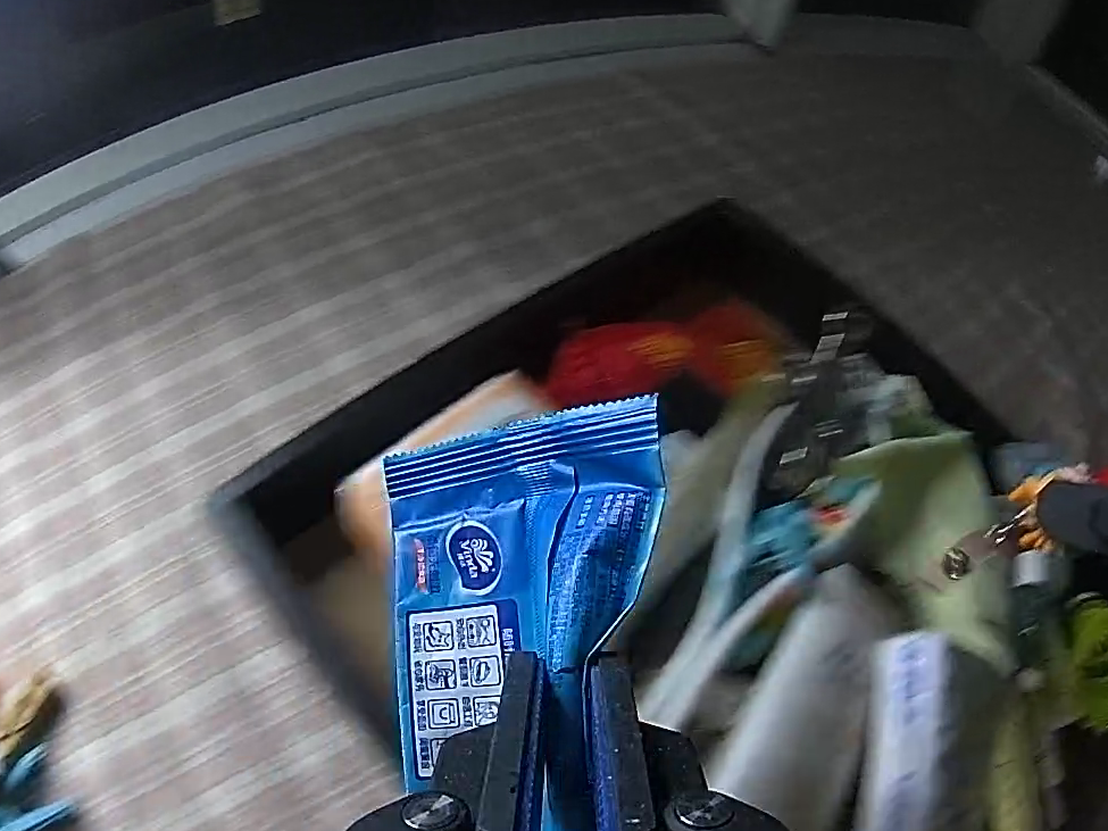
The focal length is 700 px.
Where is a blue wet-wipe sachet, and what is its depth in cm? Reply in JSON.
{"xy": [526, 526], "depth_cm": 13.6}
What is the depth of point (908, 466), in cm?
25.6
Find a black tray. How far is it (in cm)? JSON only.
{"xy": [281, 501], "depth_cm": 24.7}
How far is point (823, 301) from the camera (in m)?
0.356
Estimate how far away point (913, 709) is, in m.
0.186
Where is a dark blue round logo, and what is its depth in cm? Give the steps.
Position in the image: (476, 558)
Edge pixels: (459, 524), (492, 587)
Size in the image = sqrt((492 - 459)**2 + (587 - 524)**2) = 71 px
Physical size ~ 1.4 cm
Depth = focal length * physical size / size in the image = 700 * 1.4 / 71 = 13.8 cm
